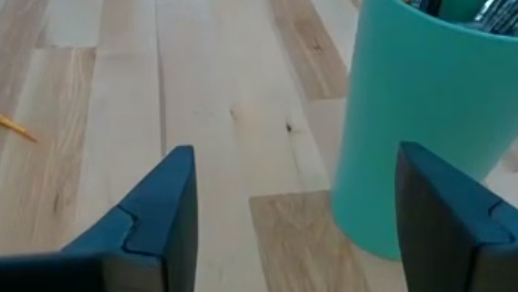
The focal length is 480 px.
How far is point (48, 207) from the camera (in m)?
0.239
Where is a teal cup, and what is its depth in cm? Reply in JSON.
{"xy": [451, 82], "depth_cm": 15.5}
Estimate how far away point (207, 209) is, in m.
0.244
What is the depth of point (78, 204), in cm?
24.2
